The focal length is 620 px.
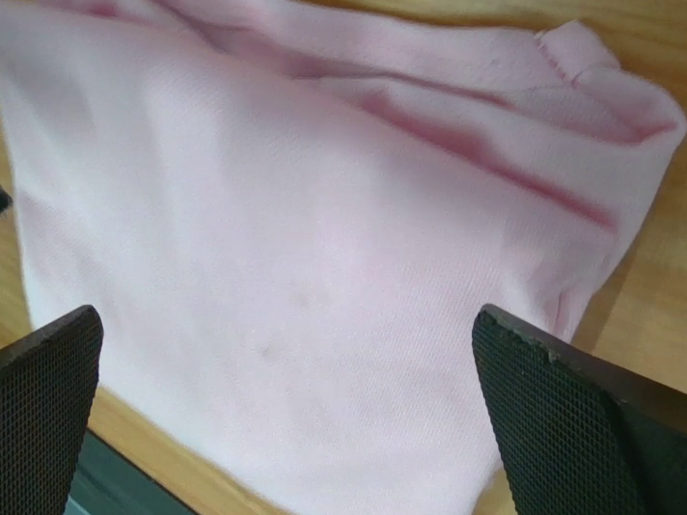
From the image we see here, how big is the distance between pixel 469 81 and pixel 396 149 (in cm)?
2.6

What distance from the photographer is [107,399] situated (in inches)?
15.73

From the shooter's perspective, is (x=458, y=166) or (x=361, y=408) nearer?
(x=458, y=166)

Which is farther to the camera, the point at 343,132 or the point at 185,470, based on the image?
the point at 185,470

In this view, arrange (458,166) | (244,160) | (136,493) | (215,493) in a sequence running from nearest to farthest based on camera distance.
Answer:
(458,166) → (244,160) → (215,493) → (136,493)

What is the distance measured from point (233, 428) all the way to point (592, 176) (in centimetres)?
18.1

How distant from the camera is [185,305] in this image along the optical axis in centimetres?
24.7

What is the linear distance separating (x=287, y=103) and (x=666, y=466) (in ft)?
0.43

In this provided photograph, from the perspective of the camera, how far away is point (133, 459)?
41.9 cm

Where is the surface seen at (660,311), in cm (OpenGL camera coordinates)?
(8.4, -1.4, -17.3)

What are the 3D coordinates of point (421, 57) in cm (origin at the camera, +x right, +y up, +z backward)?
(2.1, 5.5, -17.2)

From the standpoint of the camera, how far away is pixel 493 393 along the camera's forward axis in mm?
139

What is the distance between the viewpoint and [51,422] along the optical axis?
114mm

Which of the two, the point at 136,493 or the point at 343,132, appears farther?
the point at 136,493

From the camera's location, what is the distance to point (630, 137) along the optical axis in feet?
0.48

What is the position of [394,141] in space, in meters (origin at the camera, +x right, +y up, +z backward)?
(0.013, 0.031, -0.166)

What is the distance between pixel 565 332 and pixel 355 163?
0.07 m

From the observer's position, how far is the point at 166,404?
0.28 meters

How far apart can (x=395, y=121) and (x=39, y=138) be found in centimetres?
14.9

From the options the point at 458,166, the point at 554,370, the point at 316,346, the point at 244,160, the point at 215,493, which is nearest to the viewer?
the point at 554,370

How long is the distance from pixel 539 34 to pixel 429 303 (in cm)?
7.7

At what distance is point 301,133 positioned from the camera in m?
0.17

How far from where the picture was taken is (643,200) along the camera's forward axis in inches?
5.80
